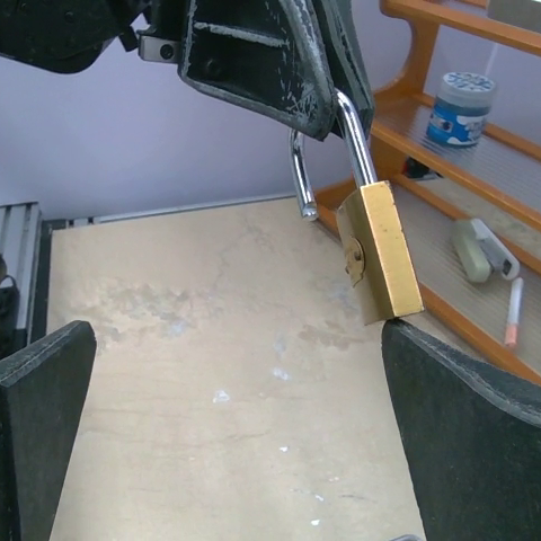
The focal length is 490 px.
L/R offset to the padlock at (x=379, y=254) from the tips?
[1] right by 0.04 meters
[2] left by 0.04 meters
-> [1] right by 0.04 meters
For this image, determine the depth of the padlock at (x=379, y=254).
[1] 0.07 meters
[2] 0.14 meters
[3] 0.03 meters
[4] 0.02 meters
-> [2] 0.14 meters
